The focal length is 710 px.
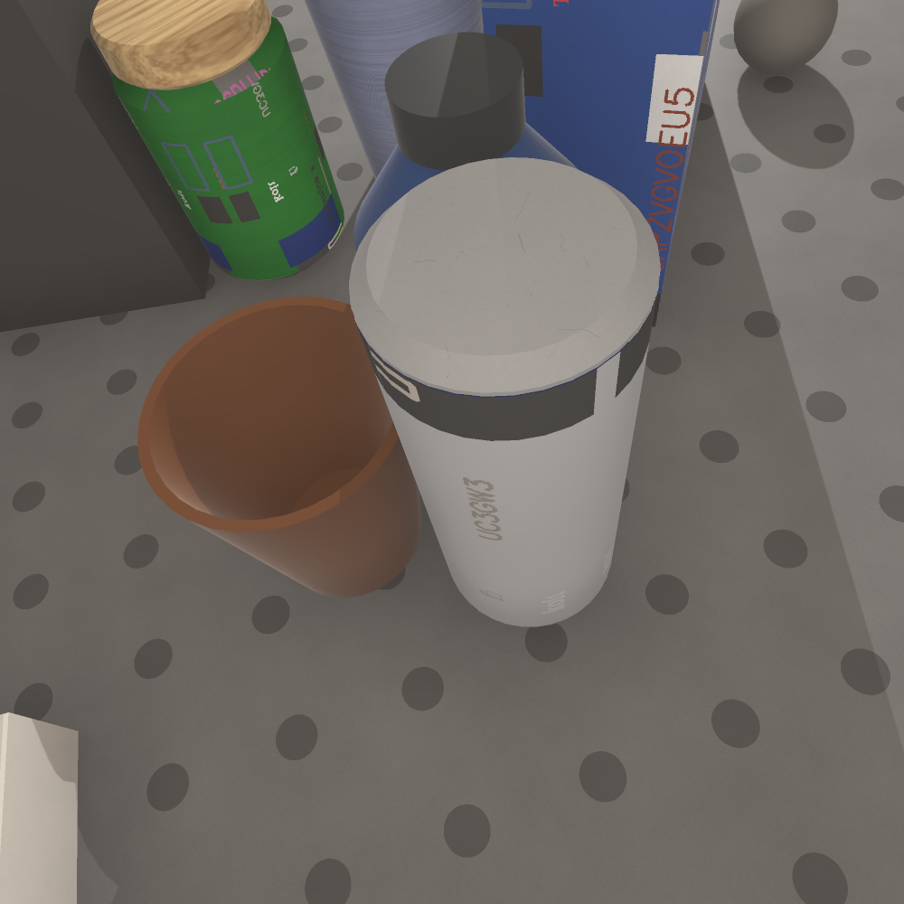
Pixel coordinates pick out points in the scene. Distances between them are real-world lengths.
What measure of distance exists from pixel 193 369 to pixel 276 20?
0.477 ft

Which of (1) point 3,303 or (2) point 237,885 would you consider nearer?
(2) point 237,885

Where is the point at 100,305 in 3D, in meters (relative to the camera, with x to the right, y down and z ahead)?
(-0.153, -0.064, 0.309)

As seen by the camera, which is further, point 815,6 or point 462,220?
point 815,6

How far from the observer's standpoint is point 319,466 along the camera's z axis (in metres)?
0.248

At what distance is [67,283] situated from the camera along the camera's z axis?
11.66 inches

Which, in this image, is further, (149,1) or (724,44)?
(724,44)

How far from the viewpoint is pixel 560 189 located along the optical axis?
0.403ft

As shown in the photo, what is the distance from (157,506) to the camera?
260 millimetres

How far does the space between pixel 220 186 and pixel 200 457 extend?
0.118m

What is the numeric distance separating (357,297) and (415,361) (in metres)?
0.018

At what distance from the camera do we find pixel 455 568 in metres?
0.199

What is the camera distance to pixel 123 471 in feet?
0.887

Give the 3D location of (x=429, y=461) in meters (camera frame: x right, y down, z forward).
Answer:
(-0.004, 0.002, 0.138)

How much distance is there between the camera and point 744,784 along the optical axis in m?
0.191

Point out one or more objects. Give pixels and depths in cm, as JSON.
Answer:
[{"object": "cup", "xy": [285, 446], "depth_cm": 23.3}]

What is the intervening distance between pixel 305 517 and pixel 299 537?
1.0cm

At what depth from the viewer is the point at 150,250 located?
0.936 feet
